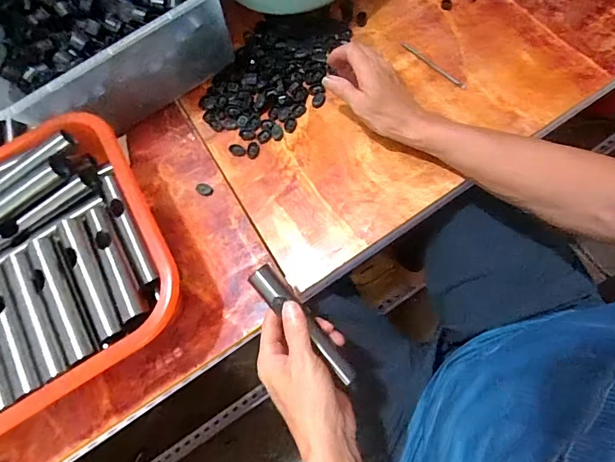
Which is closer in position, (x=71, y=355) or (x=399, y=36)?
(x=71, y=355)

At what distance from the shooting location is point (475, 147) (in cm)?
46.9

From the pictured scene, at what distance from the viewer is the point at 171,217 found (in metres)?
0.57

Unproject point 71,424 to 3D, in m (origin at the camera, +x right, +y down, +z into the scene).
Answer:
(-0.257, 0.210, 0.519)

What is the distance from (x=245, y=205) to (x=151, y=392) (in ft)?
0.77

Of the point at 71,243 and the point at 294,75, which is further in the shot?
the point at 294,75

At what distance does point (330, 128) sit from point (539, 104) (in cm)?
26.9

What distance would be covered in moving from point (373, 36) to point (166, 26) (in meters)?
0.28

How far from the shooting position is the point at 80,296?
460mm

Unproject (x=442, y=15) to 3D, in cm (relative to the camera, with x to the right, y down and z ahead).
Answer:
(19.4, -30.9, 57.9)

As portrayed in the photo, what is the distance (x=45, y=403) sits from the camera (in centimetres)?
43.0

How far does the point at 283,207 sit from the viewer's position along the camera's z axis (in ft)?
1.80

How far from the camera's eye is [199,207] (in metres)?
0.57

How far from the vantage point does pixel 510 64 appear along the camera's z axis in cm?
53.5

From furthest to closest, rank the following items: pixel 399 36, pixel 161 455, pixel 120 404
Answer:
pixel 161 455 > pixel 399 36 > pixel 120 404

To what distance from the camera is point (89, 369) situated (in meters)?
0.43

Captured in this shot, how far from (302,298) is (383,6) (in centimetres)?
43.5

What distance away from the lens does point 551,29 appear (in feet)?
1.77

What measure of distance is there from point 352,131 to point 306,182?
93 millimetres

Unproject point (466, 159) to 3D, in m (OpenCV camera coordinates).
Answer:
(0.184, -0.083, 0.477)

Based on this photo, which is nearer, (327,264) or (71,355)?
(71,355)

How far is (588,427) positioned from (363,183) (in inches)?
13.77

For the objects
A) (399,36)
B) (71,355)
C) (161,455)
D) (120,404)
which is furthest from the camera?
(161,455)
